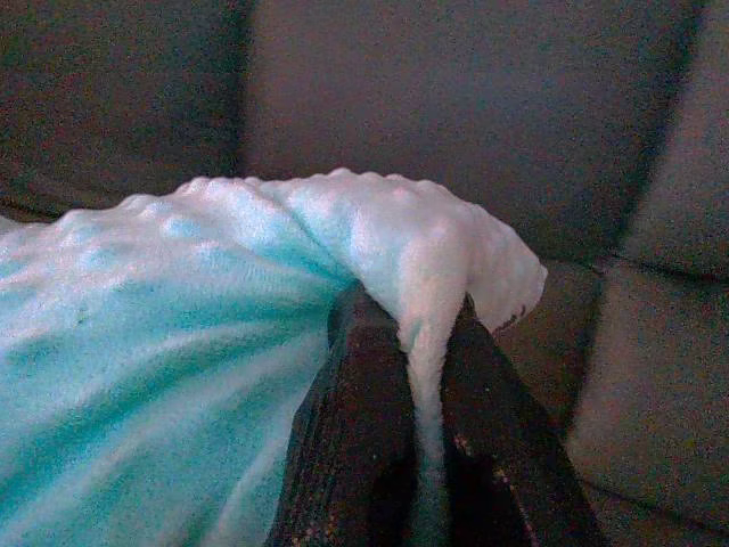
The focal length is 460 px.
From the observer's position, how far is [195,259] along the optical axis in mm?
103

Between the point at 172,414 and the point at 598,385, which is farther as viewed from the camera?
the point at 598,385

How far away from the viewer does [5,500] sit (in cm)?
7.2

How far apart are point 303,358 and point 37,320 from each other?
5.3cm

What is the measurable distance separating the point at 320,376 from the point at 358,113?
48.1 centimetres

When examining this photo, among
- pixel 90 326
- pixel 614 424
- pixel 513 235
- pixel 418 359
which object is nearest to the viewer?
pixel 418 359

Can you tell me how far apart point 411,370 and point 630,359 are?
489 mm

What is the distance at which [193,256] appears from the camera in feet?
0.341

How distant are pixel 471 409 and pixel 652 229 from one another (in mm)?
506

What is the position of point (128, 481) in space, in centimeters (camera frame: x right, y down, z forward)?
(-3.9, 3.5, 7.5)

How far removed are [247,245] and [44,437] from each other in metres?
0.054

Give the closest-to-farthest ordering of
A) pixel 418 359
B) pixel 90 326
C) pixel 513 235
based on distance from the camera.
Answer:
pixel 418 359
pixel 90 326
pixel 513 235

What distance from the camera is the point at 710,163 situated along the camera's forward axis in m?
0.427

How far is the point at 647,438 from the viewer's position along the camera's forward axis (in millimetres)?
461

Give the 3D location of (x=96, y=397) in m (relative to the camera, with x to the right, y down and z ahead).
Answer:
(-0.048, 0.023, 0.081)

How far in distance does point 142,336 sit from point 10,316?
0.029 m

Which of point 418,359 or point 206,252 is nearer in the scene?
point 418,359

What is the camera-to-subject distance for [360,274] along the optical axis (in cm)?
9.1

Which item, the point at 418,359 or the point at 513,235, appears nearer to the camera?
the point at 418,359

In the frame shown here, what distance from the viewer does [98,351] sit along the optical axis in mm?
87

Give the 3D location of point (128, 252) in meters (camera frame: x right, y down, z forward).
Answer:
(-0.055, -0.004, 0.107)

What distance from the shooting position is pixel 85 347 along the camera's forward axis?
0.087 m

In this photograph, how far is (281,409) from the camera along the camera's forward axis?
91mm
